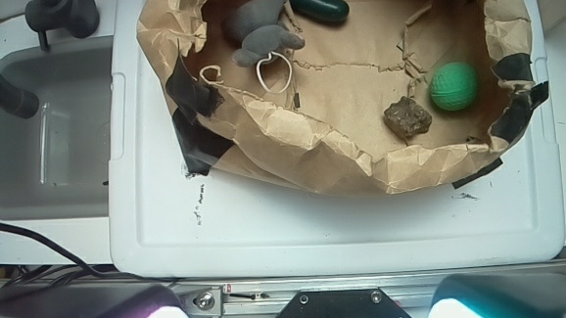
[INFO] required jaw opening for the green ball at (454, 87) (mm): 39
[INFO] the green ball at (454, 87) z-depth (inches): 10
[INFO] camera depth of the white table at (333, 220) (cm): 29
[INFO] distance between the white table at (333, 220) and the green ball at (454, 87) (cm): 15
